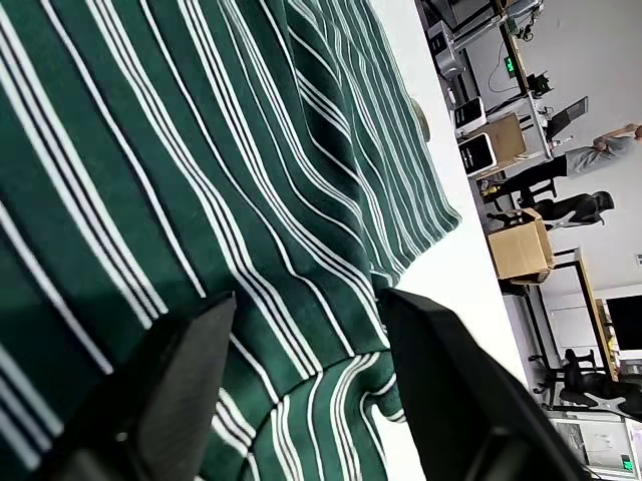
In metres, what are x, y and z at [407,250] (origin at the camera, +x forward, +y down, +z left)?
(0.276, -0.011, -0.081)

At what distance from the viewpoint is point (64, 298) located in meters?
0.093

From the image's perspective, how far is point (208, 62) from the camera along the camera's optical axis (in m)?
0.142

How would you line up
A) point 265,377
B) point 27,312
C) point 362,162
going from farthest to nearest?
point 362,162 > point 265,377 > point 27,312

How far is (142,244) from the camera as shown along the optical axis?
4.32 inches

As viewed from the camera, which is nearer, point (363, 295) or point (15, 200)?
point (15, 200)

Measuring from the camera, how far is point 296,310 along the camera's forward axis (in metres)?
0.130

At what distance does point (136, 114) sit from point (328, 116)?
0.114 meters

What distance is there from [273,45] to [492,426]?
0.206 m

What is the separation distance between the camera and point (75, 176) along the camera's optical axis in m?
0.100

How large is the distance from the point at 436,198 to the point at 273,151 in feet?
0.845

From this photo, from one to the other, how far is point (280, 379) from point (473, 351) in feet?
0.263

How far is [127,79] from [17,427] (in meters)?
0.121

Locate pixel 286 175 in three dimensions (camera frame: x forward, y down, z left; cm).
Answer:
(16.4, -4.7, 1.7)

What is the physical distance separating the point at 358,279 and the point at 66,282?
0.373ft

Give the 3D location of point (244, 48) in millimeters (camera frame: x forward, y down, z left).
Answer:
(160, -112, 39)

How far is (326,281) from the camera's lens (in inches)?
5.68

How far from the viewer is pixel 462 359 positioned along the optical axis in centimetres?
6.3

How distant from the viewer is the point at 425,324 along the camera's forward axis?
75 millimetres

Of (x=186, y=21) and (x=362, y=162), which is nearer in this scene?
(x=186, y=21)

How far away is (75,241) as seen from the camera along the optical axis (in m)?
0.097

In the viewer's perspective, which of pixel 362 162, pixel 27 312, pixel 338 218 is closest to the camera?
pixel 27 312

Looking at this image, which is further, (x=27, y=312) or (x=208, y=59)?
(x=208, y=59)
